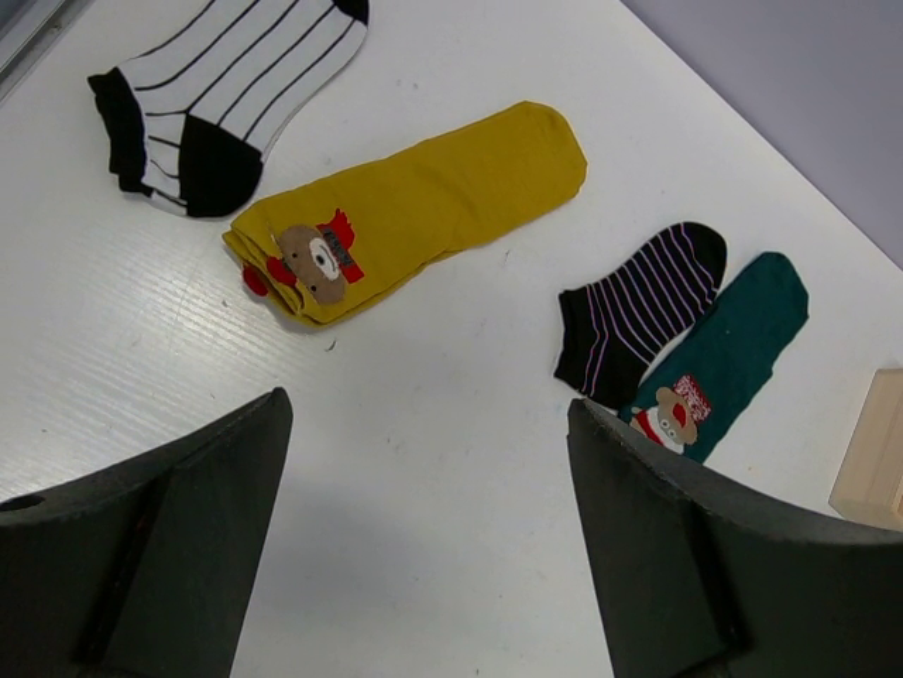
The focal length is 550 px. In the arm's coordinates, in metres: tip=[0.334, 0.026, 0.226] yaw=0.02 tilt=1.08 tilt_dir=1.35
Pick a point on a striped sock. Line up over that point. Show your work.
Striped sock: at (622, 318)
Going straight down, the gripper lands at: (301, 415)
Error right in the picture ≈ 0.246 m
Error up in the picture ≈ 0.080 m
Picture right, in the arm's axes = (cos(yaw), sin(yaw)) = (cos(0.02), sin(0.02)) = (1.000, 0.020)
Picture up, in the arm's axes = (-sin(yaw), cos(yaw)) = (-0.020, 1.000)
Move = error right × picture right + error up × picture up = 0.246 × (1.000, 0.020) + 0.080 × (-0.020, 1.000) = (0.244, 0.085) m
Target = tip + move = (0.334, 0.026) + (0.244, 0.085) = (0.578, 0.111) m
Distance to move = √(0.244² + 0.085²) = 0.258 m
Lined up before moving (within 0.02 m)? 0.258 ≥ 0.02, so no
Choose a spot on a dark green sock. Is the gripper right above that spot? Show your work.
Dark green sock: at (687, 403)
Going straight down, the gripper lands at: (301, 415)
Error right in the picture ≈ 0.308 m
Error up in the picture ≈ 0.014 m
Picture right, in the arm's axes = (cos(yaw), sin(yaw)) = (cos(0.02), sin(0.02)) = (1.000, 0.020)
Picture up, in the arm's axes = (-sin(yaw), cos(yaw)) = (-0.020, 1.000)
Move = error right × picture right + error up × picture up = 0.308 × (1.000, 0.020) + 0.014 × (-0.020, 1.000) = (0.308, 0.020) m
Target = tip + move = (0.334, 0.026) + (0.308, 0.020) = (0.642, 0.046) m
Distance to move = √(0.308² + 0.020²) = 0.309 m
Lined up (within 0.02 m)? 0.309 ≥ 0.02, so no
